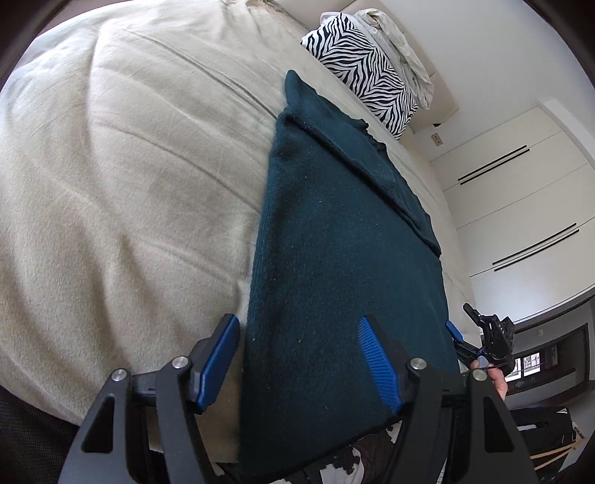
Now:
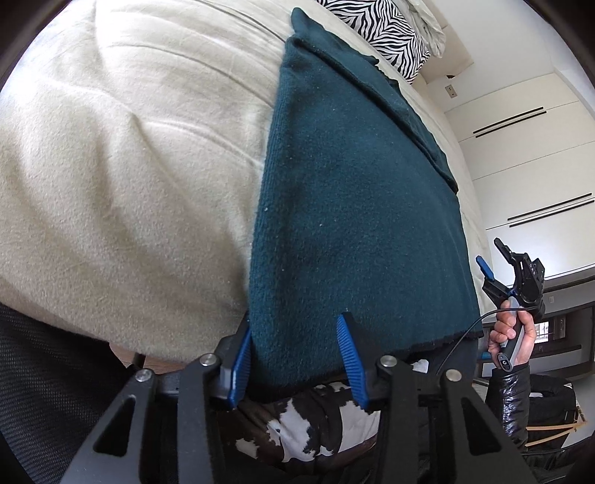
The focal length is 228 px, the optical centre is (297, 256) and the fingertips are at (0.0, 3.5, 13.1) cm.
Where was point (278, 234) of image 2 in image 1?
[264, 359]
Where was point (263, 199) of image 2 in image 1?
[249, 330]
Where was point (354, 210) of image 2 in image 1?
[333, 317]
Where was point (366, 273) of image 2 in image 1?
[342, 374]
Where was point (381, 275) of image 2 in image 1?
[357, 371]
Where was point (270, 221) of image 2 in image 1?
[257, 349]
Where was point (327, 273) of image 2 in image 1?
[306, 380]
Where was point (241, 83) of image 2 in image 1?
[229, 187]
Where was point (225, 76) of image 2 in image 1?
[213, 180]
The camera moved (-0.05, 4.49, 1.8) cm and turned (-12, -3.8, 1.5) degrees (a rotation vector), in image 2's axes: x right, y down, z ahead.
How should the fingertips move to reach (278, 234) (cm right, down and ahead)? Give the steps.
In image 1: (264, 359)
Lens distortion: too large to triangulate
Depth ≈ 11.8 cm
Right of the camera = (x − centre x) × depth / focal length = (278 − 297) × 11.8 / 228 = -1.0 cm
Down from the camera = (y − centre y) × depth / focal length = (234 − 256) × 11.8 / 228 = -1.1 cm
From the fingertips = (right, down, depth) − fingertips = (-1.0, -1.1, 11.8) − (0.0, 3.5, 13.1) = (-1.0, -4.6, -1.3) cm
Would closing now pinch that exact spot? no
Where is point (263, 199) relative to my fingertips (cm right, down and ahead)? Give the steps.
In image 1: (249, 330)
Lens distortion: small
With the camera's turn undone = (249, 330) rotated by (12, 3.8, -1.5) degrees = (268, 280)
Disparity in y = 280 − 199 = 81 px
Pixels from centre = 280 − 256 = 24 px
Depth = (focal length × move down − pixels from centre × move ahead) / disparity = (228 × 4.49 − 24 × 1.8) / 81 = (1023.72 − 43.2) / 81 = 980.52 / 81 = 12.1 cm
Right of the camera = (x − centre x) × depth / focal length = (263 − 297) × 12.1 / 228 = -1.8 cm
Down from the camera = (y − centre y) × depth / focal length = (199 − 256) × 12.1 / 228 = -3.0 cm
From the fingertips = (right, down, depth) − fingertips = (-1.8, -3.0, 12.1) − (0.0, 3.5, 13.1) = (-1.8, -6.5, -1.0) cm
Would closing now pinch that exact spot? no
